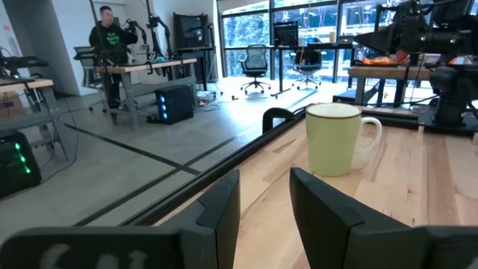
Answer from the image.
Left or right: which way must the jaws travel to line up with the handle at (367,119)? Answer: right
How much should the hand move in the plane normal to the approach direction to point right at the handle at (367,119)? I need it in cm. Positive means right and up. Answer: [23.9, -7.6]
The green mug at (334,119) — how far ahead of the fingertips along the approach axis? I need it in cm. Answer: 28.5
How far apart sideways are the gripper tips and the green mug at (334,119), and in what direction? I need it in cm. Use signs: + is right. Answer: 14.0
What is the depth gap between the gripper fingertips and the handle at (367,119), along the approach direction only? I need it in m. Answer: 0.365
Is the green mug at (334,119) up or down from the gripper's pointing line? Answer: down
